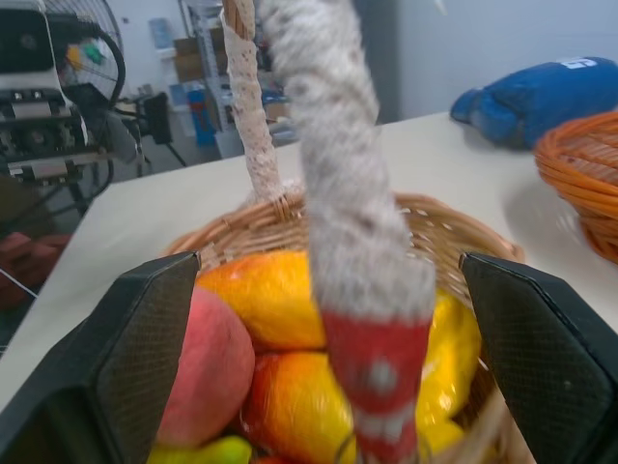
Query: What is the depth value of the handle at <372, 368>, in mm? No need to be exact.
Result: 68 mm
